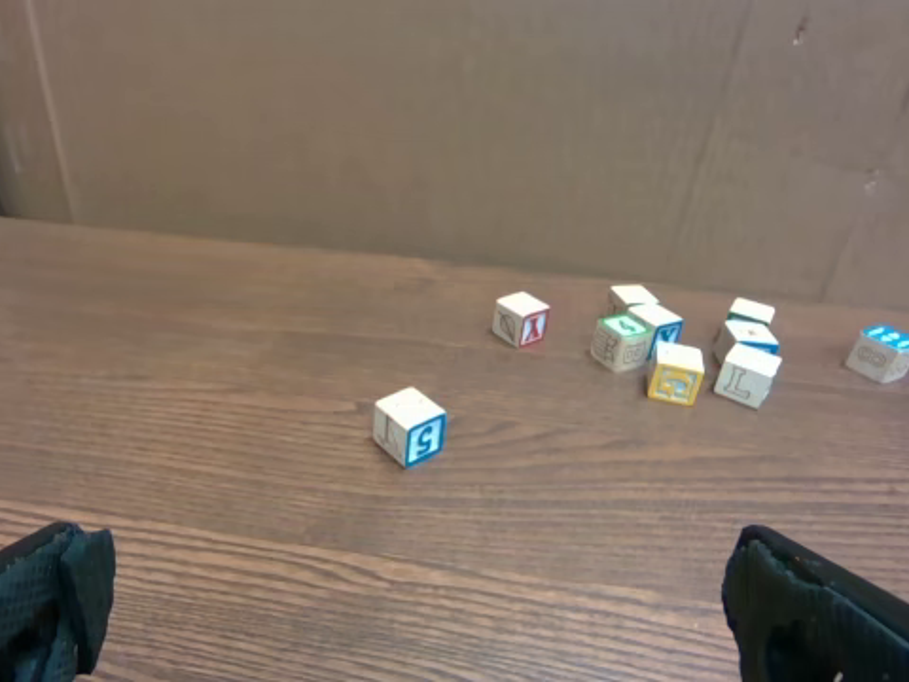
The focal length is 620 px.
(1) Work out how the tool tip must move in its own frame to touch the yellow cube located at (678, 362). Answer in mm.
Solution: Right 191 millimeters, down 123 millimeters and forward 297 millimeters.
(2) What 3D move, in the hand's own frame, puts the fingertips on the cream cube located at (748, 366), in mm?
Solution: Right 240 millimeters, down 126 millimeters and forward 298 millimeters.
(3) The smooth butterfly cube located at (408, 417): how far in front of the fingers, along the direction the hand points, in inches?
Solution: 8.8 inches.
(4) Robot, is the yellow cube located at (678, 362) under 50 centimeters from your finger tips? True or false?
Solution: True.
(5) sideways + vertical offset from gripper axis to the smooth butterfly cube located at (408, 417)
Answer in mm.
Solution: Right 6 millimeters and down 119 millimeters.
